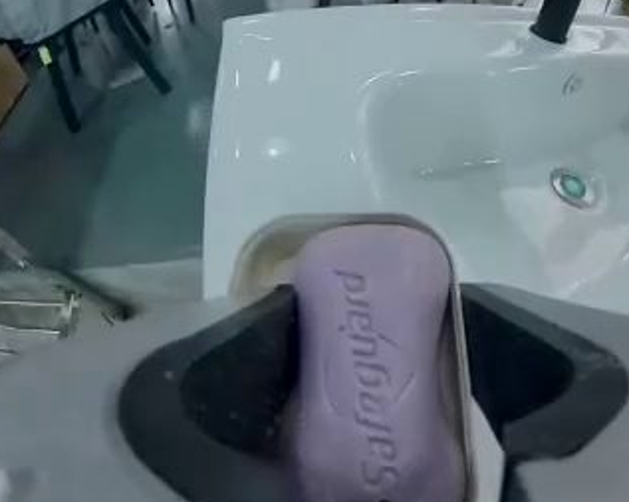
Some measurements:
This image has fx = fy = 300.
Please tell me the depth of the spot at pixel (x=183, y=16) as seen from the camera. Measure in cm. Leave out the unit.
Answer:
113.1
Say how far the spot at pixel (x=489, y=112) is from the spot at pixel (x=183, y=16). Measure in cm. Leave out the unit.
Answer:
156.5
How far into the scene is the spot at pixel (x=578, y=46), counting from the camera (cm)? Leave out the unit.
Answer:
19.5
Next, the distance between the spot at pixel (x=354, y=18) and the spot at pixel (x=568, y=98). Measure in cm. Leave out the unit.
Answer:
25.7
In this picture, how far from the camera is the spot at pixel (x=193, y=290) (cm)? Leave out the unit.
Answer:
79.5
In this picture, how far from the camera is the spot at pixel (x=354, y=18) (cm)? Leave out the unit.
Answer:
21.7
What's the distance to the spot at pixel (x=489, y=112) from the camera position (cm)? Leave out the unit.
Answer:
22.9
